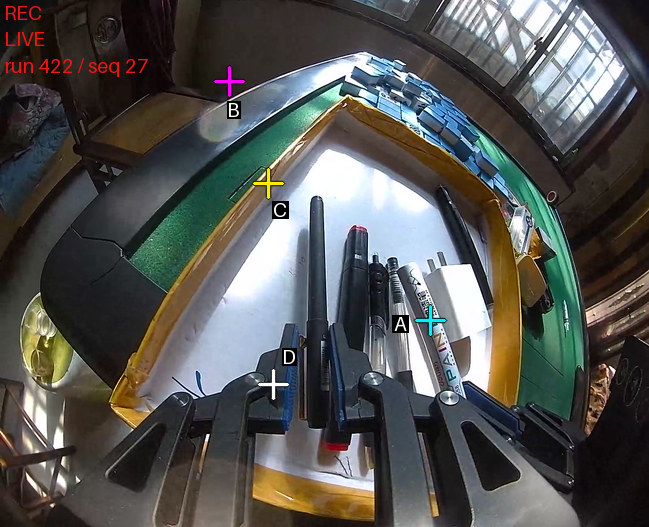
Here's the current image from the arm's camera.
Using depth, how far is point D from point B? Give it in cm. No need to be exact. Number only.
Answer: 183
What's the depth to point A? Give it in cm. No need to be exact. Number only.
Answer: 13
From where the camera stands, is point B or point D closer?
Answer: point D
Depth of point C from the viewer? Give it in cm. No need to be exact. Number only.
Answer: 15
